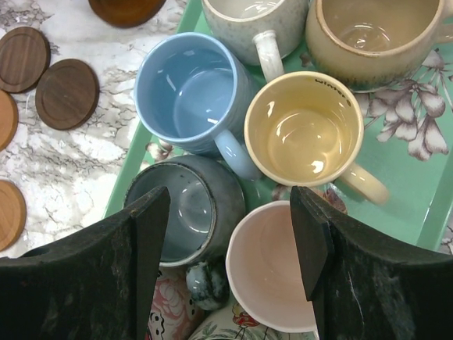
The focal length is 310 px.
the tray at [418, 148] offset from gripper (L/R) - right: 17.0 cm
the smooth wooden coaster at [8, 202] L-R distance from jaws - left: 28.3 cm
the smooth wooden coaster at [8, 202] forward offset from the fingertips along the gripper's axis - 11.7 cm
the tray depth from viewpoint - 28.2 cm
